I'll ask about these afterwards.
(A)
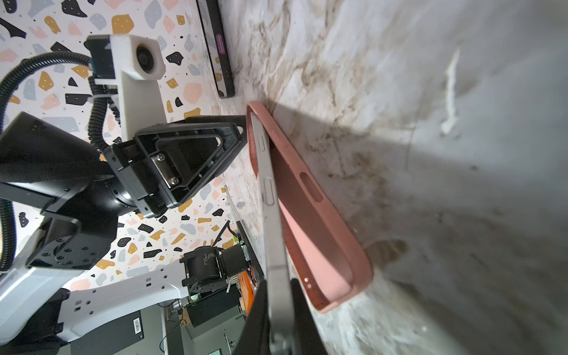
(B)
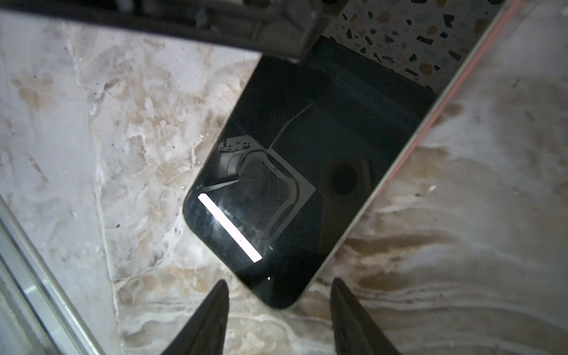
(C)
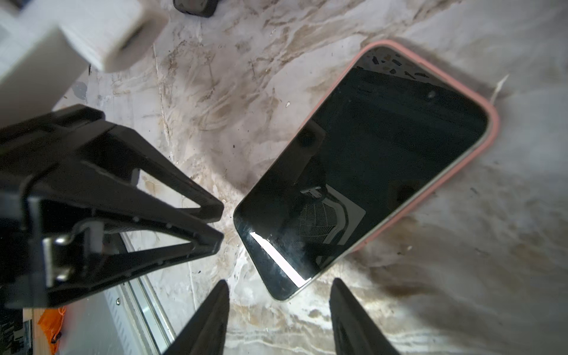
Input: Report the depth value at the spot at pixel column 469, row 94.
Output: Looks like 3.4 inches.
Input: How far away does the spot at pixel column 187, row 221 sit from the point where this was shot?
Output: Estimated at 4.2 inches.
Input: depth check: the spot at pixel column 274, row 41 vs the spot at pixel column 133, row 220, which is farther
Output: That would be the spot at pixel column 274, row 41.
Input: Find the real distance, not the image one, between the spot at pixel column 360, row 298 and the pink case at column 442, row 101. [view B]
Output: Around 3.5 inches, point to point.
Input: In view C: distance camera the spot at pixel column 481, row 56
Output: About 3.6 inches.
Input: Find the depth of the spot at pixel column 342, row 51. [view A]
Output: About 3.0 inches from the camera.
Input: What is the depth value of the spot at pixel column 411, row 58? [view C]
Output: The depth is 3.9 inches.
